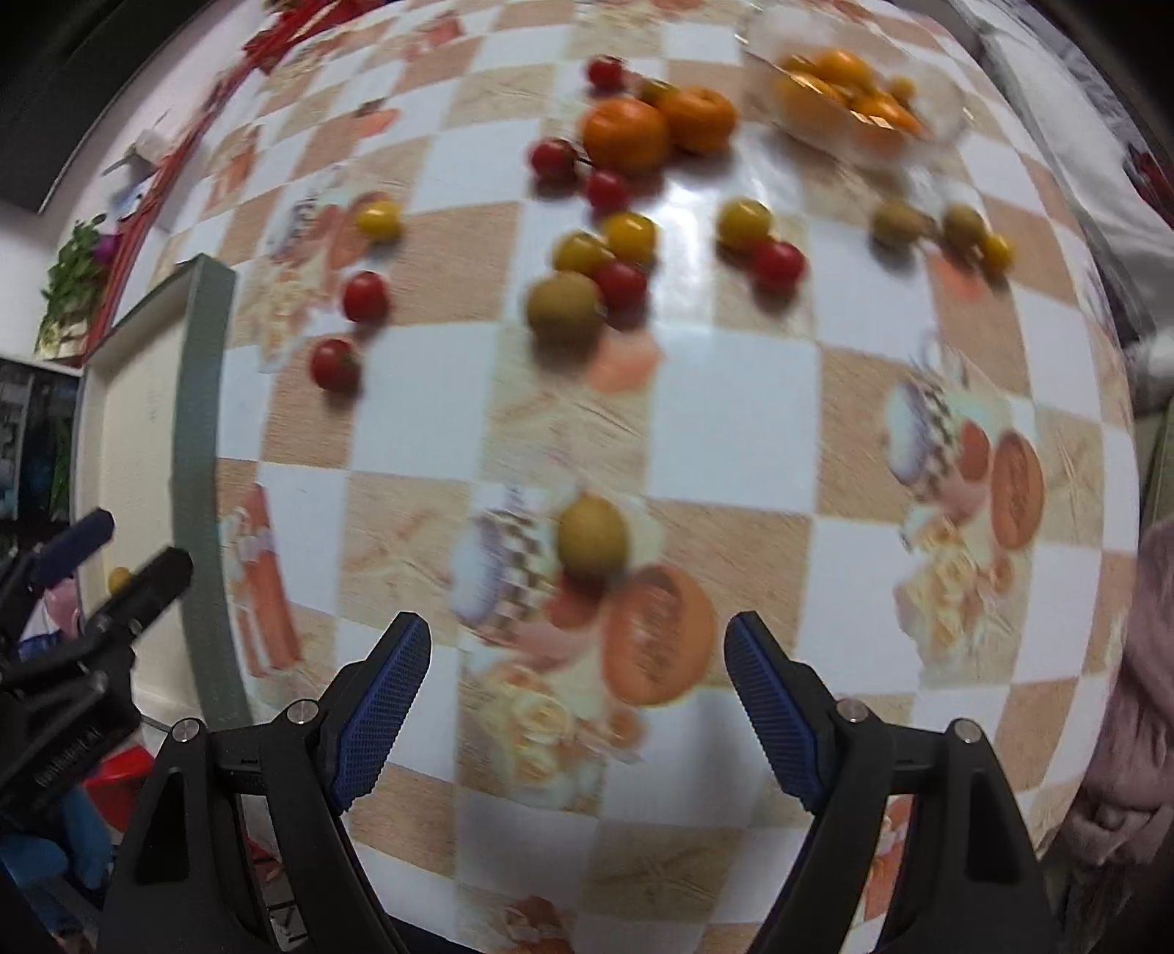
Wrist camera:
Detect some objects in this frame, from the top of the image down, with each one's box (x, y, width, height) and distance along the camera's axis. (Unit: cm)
1. red cherry tomato: [530, 138, 48, 44]; 15.5 cm
2. red cherry tomato: [585, 170, 46, 45]; 15.2 cm
3. yellow cherry tomato: [716, 197, 57, 55]; 14.0 cm
4. yellow cherry tomato: [355, 200, 47, 41]; 16.9 cm
5. yellow cherry tomato: [602, 212, 55, 55]; 14.7 cm
6. yellow cherry tomato: [552, 231, 61, 46]; 14.9 cm
7. red cherry tomato: [751, 240, 55, 54]; 13.8 cm
8. red cherry tomato: [594, 259, 53, 52]; 14.8 cm
9. red cherry tomato: [342, 271, 48, 53]; 16.8 cm
10. red cherry tomato: [310, 338, 50, 55]; 16.8 cm

